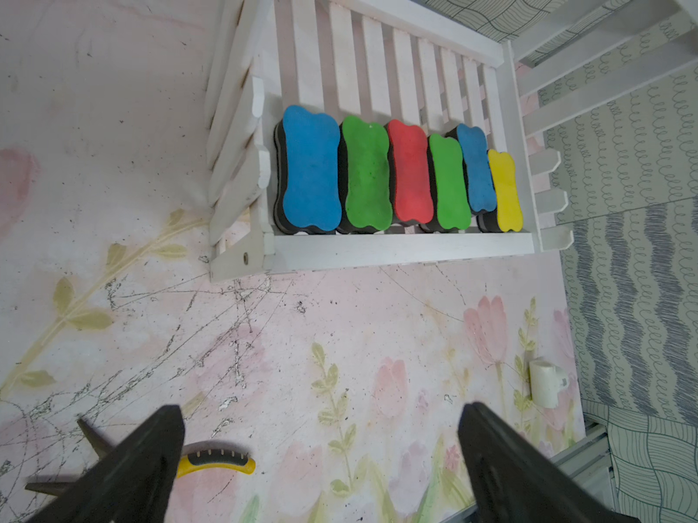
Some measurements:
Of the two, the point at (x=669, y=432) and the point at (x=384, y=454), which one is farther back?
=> point at (x=669, y=432)
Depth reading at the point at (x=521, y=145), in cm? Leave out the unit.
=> 31.2
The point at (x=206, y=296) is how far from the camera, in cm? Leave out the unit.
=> 27.0
